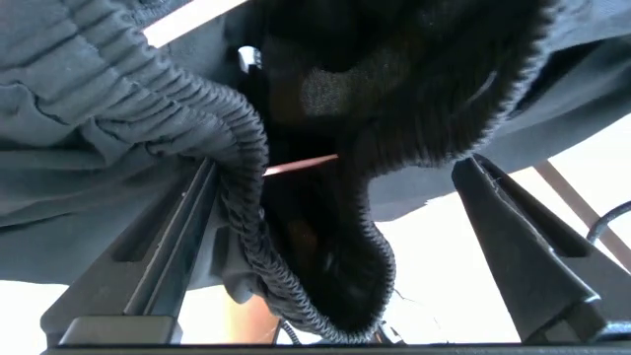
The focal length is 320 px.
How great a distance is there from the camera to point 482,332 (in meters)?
1.147

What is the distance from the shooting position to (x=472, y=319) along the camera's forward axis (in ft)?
3.812
